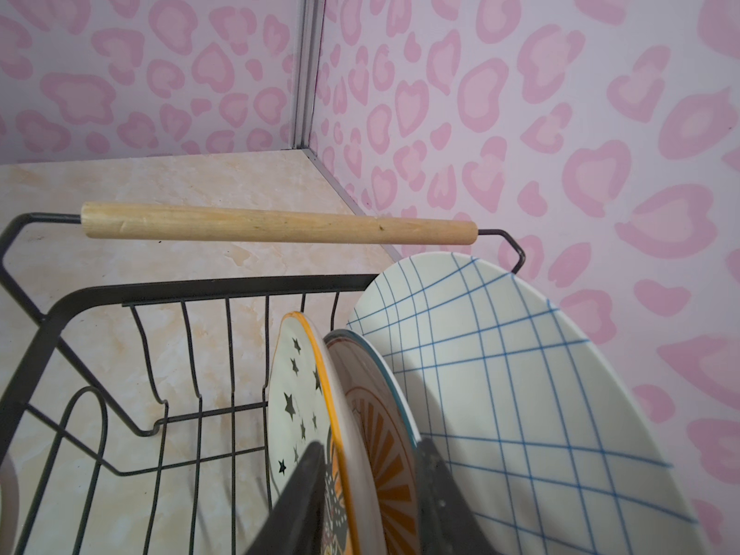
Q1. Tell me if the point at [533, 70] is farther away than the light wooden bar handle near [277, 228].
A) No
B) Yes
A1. B

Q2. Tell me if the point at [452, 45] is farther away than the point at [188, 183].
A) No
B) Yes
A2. A

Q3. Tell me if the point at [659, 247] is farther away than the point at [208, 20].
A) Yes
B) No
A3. B

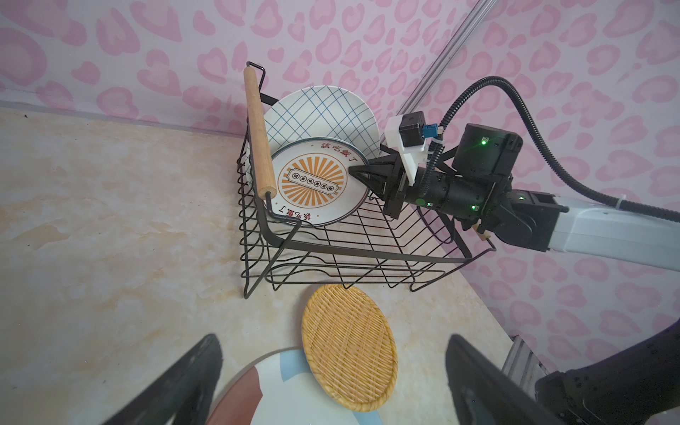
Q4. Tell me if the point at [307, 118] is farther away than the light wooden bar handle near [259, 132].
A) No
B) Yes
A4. B

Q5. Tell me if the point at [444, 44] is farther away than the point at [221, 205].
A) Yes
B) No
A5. A

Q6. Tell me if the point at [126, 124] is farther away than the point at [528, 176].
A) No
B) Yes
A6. A

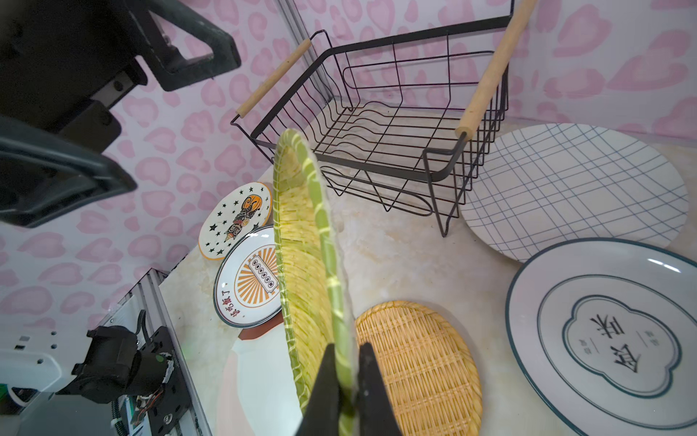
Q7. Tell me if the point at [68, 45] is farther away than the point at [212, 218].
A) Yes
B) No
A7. B

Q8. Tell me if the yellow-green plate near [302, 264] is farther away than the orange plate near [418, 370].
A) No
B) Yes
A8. A

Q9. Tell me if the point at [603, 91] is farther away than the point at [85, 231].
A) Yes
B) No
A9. B

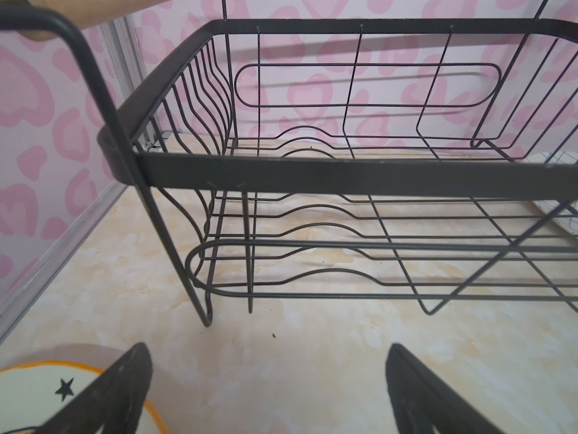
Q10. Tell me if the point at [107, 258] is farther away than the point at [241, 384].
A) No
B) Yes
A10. B

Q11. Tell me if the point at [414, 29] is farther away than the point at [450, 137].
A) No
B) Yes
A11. A

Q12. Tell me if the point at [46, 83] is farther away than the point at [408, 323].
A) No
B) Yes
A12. B

